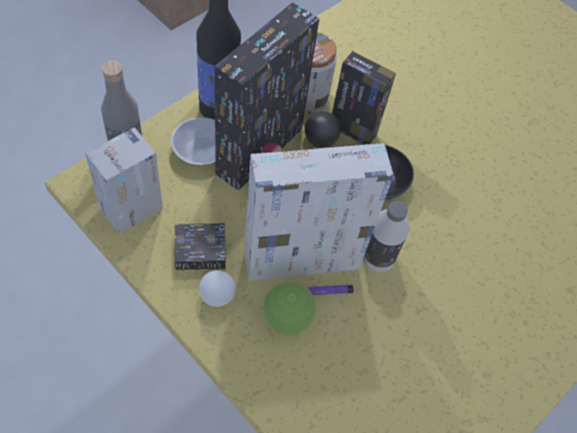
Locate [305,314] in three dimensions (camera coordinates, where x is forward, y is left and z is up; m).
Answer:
(1.058, -0.025, -0.147)

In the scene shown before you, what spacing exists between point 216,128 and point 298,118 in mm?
194

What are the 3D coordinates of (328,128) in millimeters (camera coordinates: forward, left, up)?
(1254, -71, 157)

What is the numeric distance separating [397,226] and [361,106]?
0.27 m

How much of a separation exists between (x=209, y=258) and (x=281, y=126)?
26.9 centimetres

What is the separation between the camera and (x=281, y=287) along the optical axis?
107.3cm

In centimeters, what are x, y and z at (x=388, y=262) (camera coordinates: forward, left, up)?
(115.4, -16.4, -7.5)

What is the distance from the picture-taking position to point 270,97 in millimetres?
1116

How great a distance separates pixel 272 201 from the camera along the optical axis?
3.126 feet

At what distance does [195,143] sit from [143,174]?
0.21 meters

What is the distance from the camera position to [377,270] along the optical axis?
1176 millimetres

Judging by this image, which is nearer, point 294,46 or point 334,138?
point 294,46

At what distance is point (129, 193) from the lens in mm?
1105

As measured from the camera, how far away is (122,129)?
114.2cm

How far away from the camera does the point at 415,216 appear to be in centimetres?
124.4

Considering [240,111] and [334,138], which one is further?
[334,138]

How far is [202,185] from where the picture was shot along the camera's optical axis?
124.1 cm

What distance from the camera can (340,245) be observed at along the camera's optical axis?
1.09 meters

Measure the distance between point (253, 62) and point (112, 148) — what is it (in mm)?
253

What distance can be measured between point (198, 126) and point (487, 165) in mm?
540
